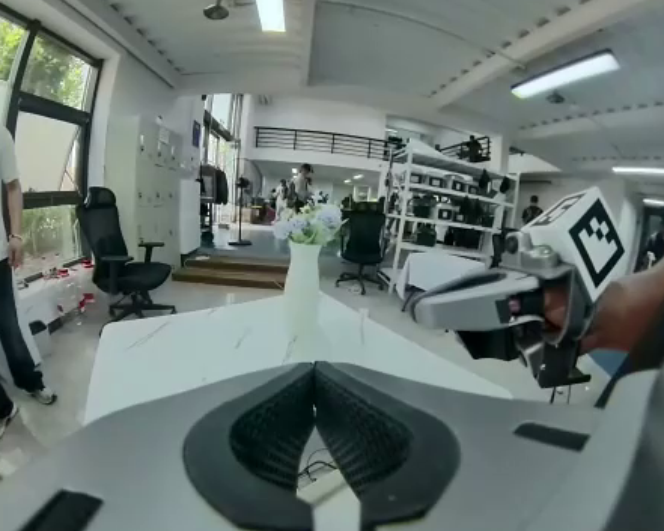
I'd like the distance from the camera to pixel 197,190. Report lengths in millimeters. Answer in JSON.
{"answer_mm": 2971}
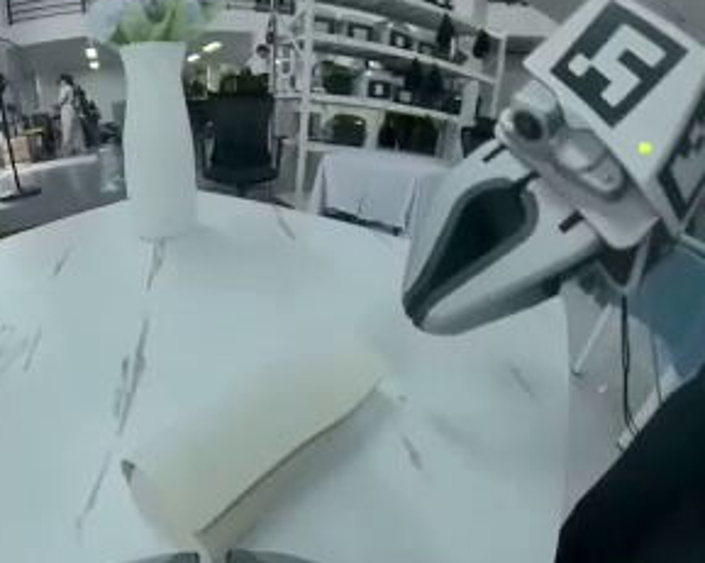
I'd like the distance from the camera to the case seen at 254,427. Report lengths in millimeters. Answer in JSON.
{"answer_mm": 177}
